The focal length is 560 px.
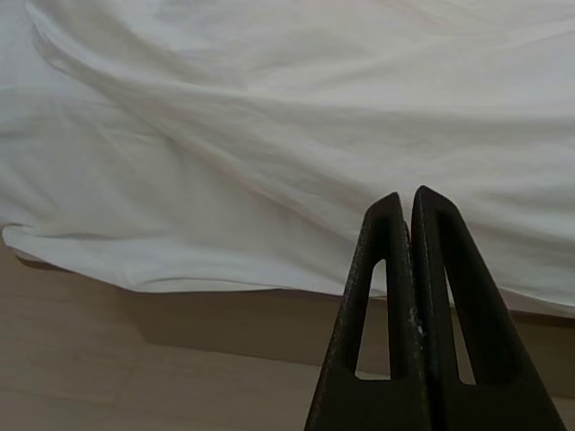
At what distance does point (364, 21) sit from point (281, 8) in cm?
7.6

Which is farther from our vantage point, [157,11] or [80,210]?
[80,210]

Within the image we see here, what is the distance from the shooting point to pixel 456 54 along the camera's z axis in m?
0.483

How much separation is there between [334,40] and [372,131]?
100mm

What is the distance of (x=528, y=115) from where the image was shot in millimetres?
426

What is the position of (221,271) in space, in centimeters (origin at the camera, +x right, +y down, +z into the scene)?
(-8.1, 7.2, 72.5)

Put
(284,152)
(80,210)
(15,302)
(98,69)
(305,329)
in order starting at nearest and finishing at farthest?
(284,152), (98,69), (80,210), (305,329), (15,302)

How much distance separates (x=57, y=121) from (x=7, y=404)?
60.5 centimetres

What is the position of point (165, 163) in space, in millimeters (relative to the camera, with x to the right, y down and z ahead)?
(-135, -59, 663)

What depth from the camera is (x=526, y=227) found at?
443mm

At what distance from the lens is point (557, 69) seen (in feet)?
1.450

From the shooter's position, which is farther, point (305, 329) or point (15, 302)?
point (15, 302)

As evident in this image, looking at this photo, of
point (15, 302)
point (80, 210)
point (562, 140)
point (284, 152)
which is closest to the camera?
point (562, 140)

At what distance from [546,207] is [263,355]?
26.25 inches

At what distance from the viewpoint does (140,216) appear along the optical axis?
74.8 centimetres

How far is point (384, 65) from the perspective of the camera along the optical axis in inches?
19.32

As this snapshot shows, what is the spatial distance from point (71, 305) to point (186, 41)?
2.597ft

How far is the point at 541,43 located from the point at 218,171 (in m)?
0.358

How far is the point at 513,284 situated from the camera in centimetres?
49.4

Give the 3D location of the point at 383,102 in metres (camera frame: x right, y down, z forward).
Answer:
(0.081, -0.095, 0.468)

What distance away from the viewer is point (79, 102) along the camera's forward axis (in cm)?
66.6

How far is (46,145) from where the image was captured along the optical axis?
0.718 m

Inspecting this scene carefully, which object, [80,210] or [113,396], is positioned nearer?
[80,210]
